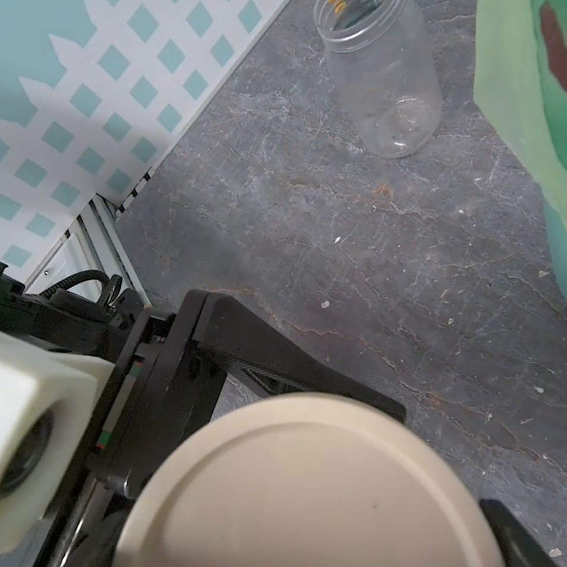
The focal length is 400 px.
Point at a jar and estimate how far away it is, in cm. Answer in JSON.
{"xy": [365, 13], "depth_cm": 28.3}
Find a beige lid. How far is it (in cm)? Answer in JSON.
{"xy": [310, 560], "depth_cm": 7.6}
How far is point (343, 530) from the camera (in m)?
0.077
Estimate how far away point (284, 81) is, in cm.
47.8
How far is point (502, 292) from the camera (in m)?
0.291
